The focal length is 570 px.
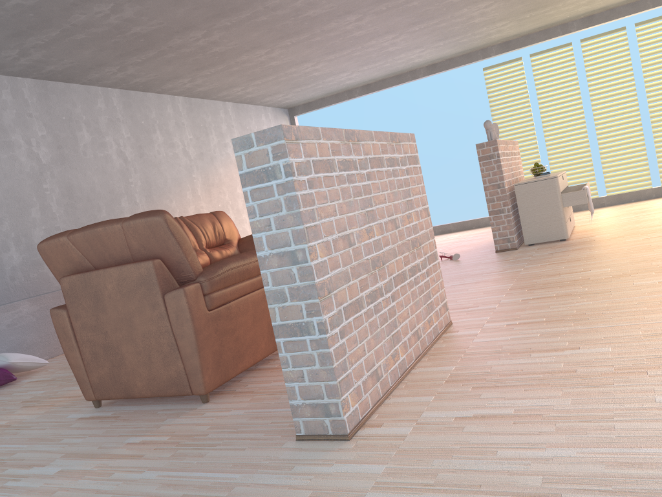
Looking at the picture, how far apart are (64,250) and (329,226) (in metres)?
1.51

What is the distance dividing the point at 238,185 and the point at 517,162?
12.1ft

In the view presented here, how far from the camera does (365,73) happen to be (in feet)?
26.3

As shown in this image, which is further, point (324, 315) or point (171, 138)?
point (171, 138)

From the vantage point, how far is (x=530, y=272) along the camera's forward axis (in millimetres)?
4151

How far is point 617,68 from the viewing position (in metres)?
7.37

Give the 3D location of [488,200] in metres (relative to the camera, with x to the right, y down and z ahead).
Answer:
(1.51, -0.46, 5.48)

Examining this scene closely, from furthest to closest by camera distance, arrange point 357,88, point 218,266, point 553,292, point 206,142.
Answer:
point 357,88 > point 206,142 > point 553,292 > point 218,266

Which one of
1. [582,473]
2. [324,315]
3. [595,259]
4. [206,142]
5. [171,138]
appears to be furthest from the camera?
[206,142]

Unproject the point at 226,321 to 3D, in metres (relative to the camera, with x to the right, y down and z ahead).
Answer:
(-0.50, 0.35, 2.75)

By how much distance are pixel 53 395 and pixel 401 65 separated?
6.27 meters

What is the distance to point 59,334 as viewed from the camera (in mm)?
2891

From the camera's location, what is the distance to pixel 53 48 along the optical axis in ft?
15.2

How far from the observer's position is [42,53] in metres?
4.69

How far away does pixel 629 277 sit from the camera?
3372 mm

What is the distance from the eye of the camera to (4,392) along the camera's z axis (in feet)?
12.6

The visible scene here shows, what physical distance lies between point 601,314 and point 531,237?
2840 millimetres

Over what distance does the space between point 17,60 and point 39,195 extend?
1151mm

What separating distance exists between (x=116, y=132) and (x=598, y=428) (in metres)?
5.66

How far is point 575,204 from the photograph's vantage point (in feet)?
17.4

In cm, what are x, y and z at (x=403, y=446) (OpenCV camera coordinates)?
(22, 61, 177)

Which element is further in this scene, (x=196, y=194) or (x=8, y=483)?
(x=196, y=194)

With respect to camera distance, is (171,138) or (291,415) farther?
(171,138)
